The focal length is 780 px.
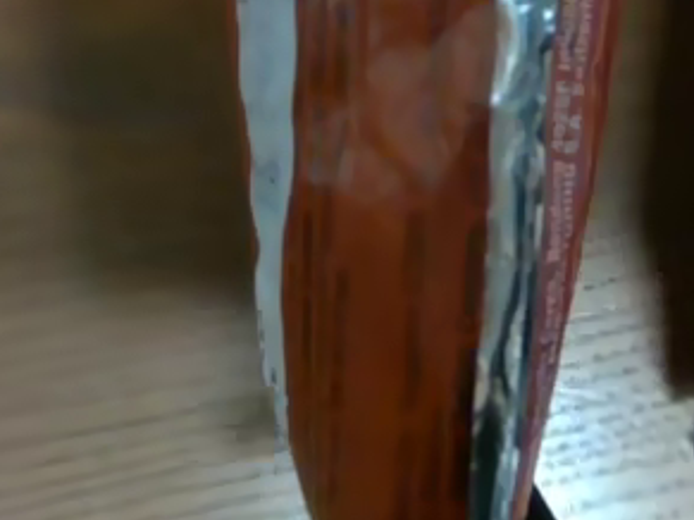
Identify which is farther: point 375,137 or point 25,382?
point 25,382

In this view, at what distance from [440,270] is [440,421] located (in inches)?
0.47

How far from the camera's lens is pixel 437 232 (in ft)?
0.198

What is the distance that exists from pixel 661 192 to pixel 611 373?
1.21 inches

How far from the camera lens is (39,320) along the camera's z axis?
12.1 centimetres

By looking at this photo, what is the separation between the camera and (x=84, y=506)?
0.131 meters

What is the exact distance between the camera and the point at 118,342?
12.2cm

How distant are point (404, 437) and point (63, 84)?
0.248 ft

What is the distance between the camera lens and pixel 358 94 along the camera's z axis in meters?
0.060

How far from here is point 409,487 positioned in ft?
0.206

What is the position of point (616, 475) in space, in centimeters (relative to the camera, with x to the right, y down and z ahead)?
(4.6, 3.7, 13.0)

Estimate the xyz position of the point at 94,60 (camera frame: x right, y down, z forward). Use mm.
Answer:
(-35, -28, 110)

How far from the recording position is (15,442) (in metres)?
0.128

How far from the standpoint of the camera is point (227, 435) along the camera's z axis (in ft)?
0.417

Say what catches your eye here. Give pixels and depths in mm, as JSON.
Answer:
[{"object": "orange foil packet", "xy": [428, 182], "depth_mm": 60}]
